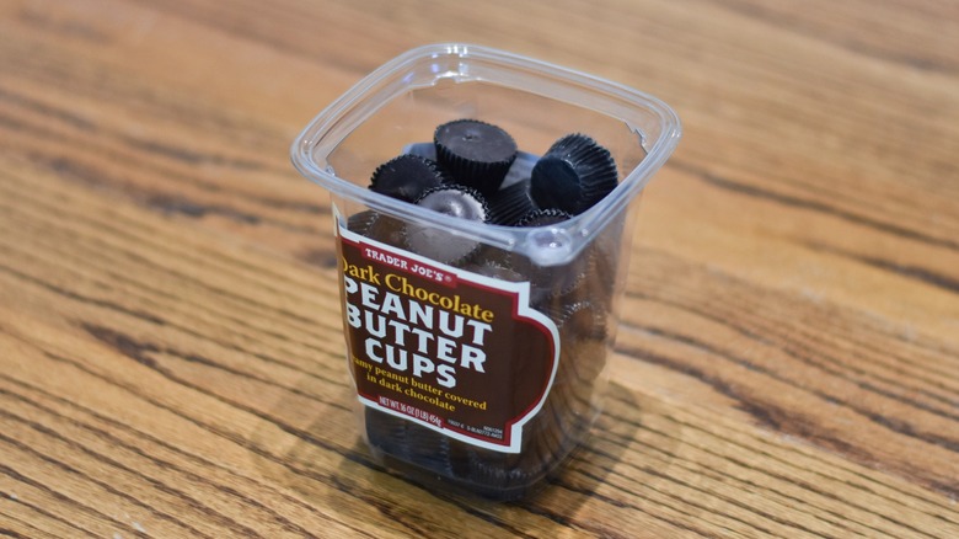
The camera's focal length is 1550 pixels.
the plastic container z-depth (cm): 50.3
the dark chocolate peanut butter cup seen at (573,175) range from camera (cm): 53.8
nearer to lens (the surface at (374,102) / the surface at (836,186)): surface at (374,102)
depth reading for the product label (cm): 52.1
